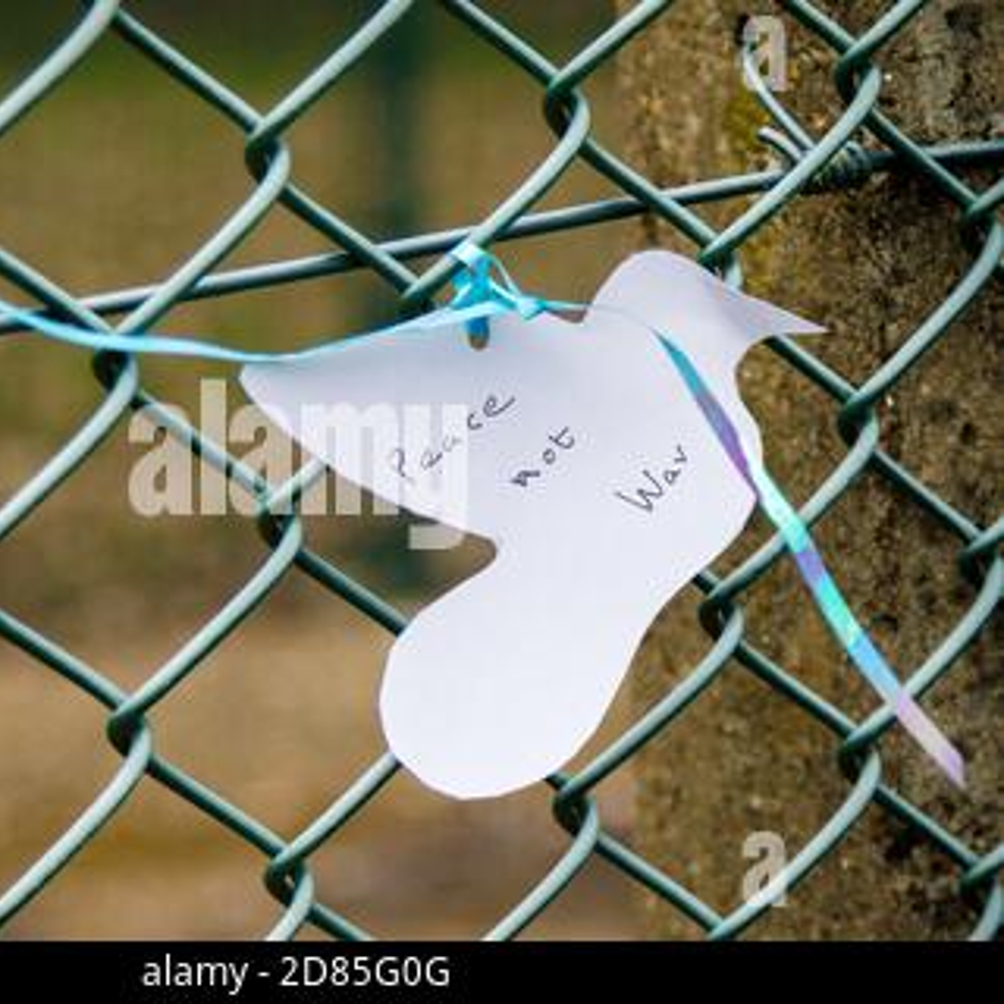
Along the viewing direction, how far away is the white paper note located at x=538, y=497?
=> 0.616 meters
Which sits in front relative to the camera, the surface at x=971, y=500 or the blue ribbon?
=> the blue ribbon
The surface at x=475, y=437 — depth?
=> 0.607 meters
